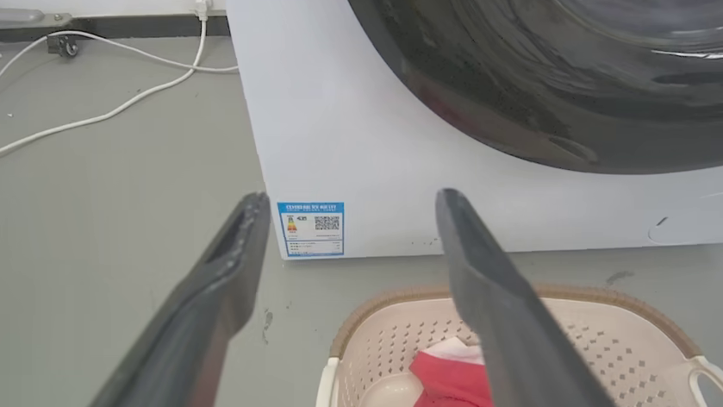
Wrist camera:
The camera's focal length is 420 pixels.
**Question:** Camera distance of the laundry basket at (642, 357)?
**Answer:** 37.4 cm

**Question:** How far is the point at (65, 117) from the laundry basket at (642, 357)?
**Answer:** 92.9 cm

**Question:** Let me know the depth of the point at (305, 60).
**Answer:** 29.3 cm

